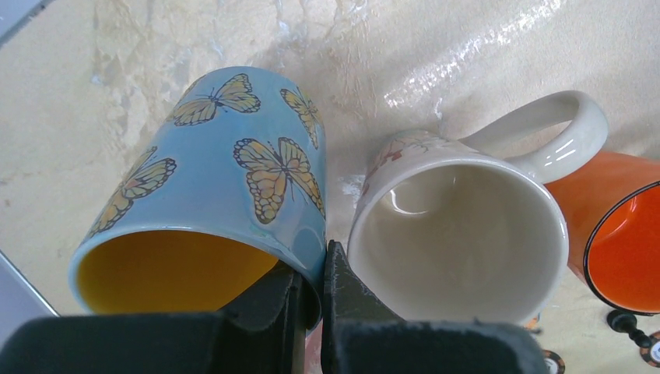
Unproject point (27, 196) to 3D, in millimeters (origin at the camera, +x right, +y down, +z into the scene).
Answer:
(-296, 7, 318)

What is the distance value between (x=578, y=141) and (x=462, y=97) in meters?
0.124

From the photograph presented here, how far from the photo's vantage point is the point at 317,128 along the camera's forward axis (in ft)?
0.521

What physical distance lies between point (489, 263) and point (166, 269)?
16.3 centimetres

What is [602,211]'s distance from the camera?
0.609 feet

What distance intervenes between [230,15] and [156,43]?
65 millimetres

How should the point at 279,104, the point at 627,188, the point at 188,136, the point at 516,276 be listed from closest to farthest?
the point at 188,136, the point at 279,104, the point at 516,276, the point at 627,188

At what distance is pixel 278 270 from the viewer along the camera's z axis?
0.333 ft

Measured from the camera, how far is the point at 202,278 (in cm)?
14.6

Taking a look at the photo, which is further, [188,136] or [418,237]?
[418,237]

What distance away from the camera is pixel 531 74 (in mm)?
241

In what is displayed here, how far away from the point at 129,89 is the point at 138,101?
0.036 feet

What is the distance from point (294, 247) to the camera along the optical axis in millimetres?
102

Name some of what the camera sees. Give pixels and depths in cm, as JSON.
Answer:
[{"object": "light blue mug", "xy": [210, 188], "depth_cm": 9.9}]

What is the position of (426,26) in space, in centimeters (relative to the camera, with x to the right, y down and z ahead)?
(6.6, -11.7, 23.9)

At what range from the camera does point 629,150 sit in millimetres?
251

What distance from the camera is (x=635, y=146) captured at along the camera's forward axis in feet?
0.817

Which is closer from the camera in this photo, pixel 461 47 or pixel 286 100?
pixel 286 100
